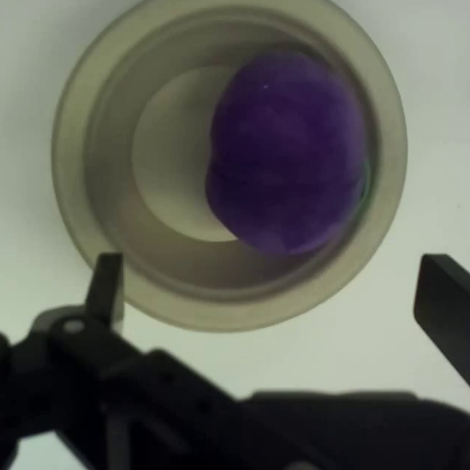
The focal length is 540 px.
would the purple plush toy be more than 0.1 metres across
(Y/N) N
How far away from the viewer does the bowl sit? 0.249 metres
